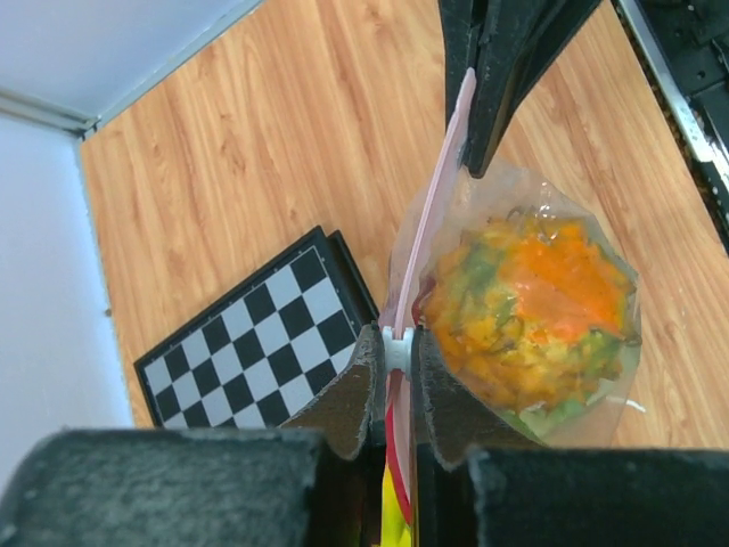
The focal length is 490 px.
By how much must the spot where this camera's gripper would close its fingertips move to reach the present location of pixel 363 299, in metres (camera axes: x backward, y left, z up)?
(-0.348, 0.011, -0.007)

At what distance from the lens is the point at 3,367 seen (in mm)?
610

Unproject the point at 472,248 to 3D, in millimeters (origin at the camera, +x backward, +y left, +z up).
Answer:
(-206, -46, 10)

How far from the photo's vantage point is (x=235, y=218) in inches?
23.88

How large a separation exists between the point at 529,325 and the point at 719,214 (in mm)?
288

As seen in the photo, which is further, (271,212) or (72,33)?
(72,33)

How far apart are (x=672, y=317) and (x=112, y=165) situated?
72.8cm

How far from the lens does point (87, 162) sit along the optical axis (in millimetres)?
763

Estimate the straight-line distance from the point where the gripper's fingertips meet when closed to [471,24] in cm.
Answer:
9.1

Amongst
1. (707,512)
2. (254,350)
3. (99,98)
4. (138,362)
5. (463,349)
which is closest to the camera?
(707,512)

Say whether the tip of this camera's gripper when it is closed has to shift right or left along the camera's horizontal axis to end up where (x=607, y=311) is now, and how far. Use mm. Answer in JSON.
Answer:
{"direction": "right", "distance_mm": 89}

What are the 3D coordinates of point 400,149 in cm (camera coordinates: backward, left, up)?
(-49.9, -3.7, 12.5)

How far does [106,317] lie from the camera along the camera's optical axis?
736 mm

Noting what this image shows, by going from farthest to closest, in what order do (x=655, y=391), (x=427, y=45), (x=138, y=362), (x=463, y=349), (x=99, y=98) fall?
(x=99, y=98), (x=138, y=362), (x=427, y=45), (x=655, y=391), (x=463, y=349)

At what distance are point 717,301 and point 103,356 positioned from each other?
0.73 metres

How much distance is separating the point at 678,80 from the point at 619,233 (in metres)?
0.13

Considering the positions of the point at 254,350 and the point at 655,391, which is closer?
the point at 655,391

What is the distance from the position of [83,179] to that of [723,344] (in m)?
0.83

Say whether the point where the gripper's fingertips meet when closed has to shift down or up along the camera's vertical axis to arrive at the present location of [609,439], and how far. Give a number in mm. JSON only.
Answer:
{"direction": "down", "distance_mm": 111}

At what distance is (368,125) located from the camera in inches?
20.45

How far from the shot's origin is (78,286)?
28.35 inches

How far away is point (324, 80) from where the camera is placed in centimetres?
55.1

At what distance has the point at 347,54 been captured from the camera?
0.54 metres

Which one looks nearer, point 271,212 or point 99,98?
point 271,212

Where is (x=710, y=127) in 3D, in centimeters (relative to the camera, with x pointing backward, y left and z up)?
(-36.2, -27.0, 11.5)

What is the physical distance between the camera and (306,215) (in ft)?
1.82

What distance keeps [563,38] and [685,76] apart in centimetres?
28.4
